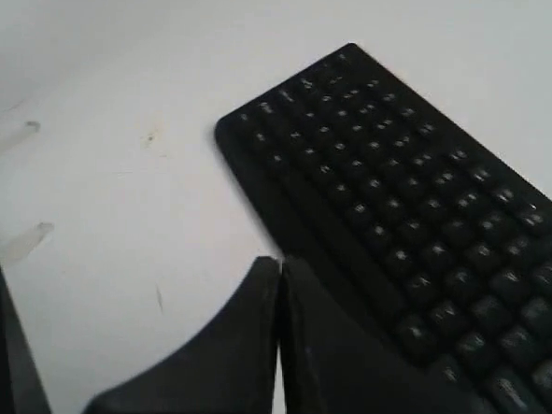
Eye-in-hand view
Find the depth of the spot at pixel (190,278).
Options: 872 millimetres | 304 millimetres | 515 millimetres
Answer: 304 millimetres
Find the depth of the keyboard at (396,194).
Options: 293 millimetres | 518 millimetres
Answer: 293 millimetres
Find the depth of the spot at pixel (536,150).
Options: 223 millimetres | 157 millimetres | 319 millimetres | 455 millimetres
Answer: 319 millimetres
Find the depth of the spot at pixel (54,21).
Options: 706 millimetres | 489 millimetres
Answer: 489 millimetres
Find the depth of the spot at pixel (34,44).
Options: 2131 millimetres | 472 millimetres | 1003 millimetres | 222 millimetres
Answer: 472 millimetres
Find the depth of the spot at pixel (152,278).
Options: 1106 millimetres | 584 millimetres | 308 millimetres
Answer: 308 millimetres
